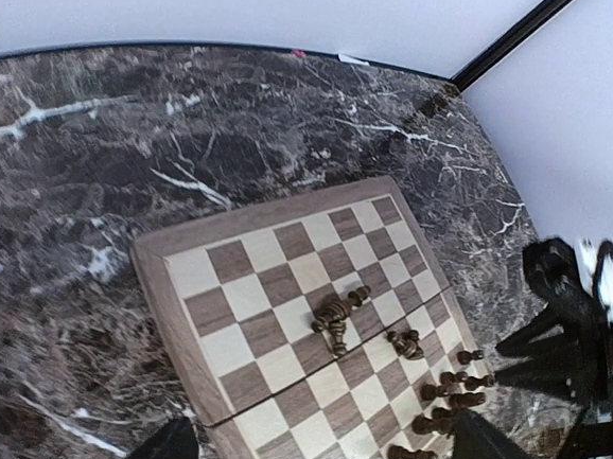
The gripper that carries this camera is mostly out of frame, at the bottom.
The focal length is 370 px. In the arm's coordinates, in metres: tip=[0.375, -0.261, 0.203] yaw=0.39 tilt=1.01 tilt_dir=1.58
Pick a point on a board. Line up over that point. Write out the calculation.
Board: at (237, 281)
Where the gripper would land: (202, 424)
Error right in the picture ≈ 0.017 m
Error up in the picture ≈ 0.107 m
Picture right, in the arm's axes = (cos(yaw), sin(yaw)) = (cos(0.39), sin(0.39)) = (0.925, 0.380)
Picture up, in the arm's axes = (-sin(yaw), cos(yaw)) = (-0.380, 0.925)
Move = error right × picture right + error up × picture up = 0.017 × (0.925, 0.380) + 0.107 × (-0.380, 0.925) = (-0.025, 0.105) m
Target = tip + move = (0.375, -0.261) + (-0.025, 0.105) = (0.350, -0.156) m
Length of the move = √((-0.025)² + 0.105²) = 0.108 m
Lined up before the move (within 0.02 m)? 0.108 ≥ 0.02, so no
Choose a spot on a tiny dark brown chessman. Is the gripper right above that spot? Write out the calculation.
Tiny dark brown chessman: at (466, 357)
Where the gripper would land: (202, 424)
Error right in the picture ≈ 0.259 m
Error up in the picture ≈ 0.061 m
Picture right, in the arm's axes = (cos(yaw), sin(yaw)) = (cos(0.39), sin(0.39)) = (0.925, 0.380)
Picture up, in the arm's axes = (-sin(yaw), cos(yaw)) = (-0.380, 0.925)
Move = error right × picture right + error up × picture up = 0.259 × (0.925, 0.380) + 0.061 × (-0.380, 0.925) = (0.216, 0.155) m
Target = tip + move = (0.375, -0.261) + (0.216, 0.155) = (0.591, -0.106) m
Length of the move = √(0.216² + 0.155²) = 0.266 m
Lined up (within 0.02 m)? 0.266 ≥ 0.02, so no
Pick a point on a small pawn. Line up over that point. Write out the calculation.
Small pawn: at (397, 455)
Where the gripper would land: (202, 424)
Error right in the picture ≈ 0.159 m
Error up in the picture ≈ -0.028 m
Picture right, in the arm's axes = (cos(yaw), sin(yaw)) = (cos(0.39), sin(0.39)) = (0.925, 0.380)
Picture up, in the arm's axes = (-sin(yaw), cos(yaw)) = (-0.380, 0.925)
Move = error right × picture right + error up × picture up = 0.159 × (0.925, 0.380) + (-0.028) × (-0.380, 0.925) = (0.158, 0.035) m
Target = tip + move = (0.375, -0.261) + (0.158, 0.035) = (0.533, -0.226) m
Length of the move = √(0.158² + 0.035²) = 0.162 m
Lined up before the move (within 0.02 m)? 0.162 ≥ 0.02, so no
